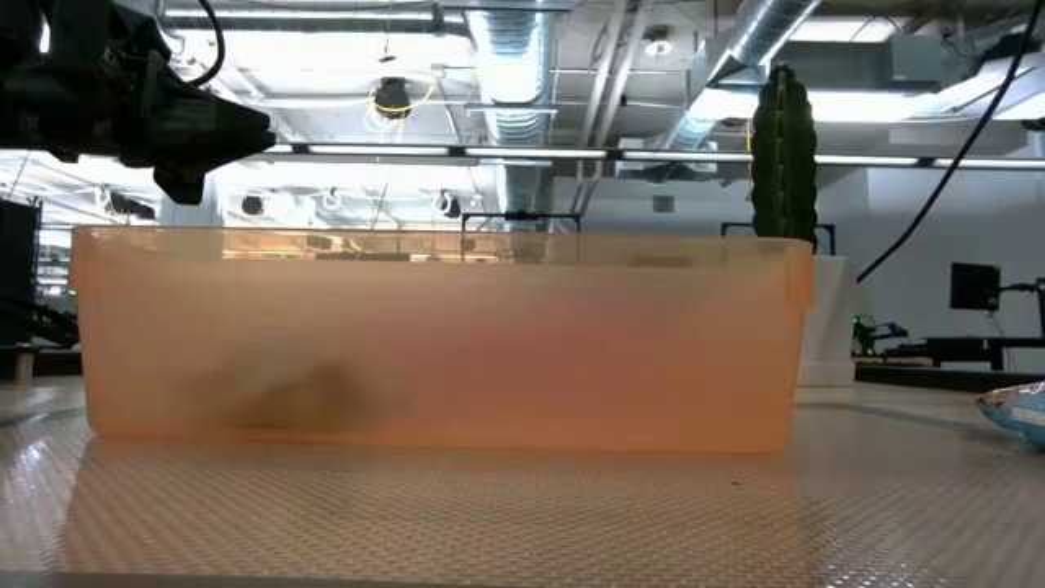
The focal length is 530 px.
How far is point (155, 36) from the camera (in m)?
0.41
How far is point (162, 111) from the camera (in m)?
0.37
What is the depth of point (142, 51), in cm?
40.4
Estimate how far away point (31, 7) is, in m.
0.38
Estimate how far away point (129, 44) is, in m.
0.39
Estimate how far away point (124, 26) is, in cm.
33.6
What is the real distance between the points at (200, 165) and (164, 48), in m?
0.10
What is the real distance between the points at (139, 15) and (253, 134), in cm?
10.6
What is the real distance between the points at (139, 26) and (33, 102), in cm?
9.0
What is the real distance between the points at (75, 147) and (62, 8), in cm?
10.4
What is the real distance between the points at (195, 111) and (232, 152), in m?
0.04
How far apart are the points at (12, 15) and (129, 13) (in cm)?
7.0
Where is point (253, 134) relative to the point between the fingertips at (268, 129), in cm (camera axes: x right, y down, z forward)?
-1.5, 0.2, 0.7
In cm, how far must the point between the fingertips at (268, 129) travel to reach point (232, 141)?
3.1
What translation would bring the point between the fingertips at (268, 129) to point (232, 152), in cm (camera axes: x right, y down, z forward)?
-2.9, 1.7, 0.2
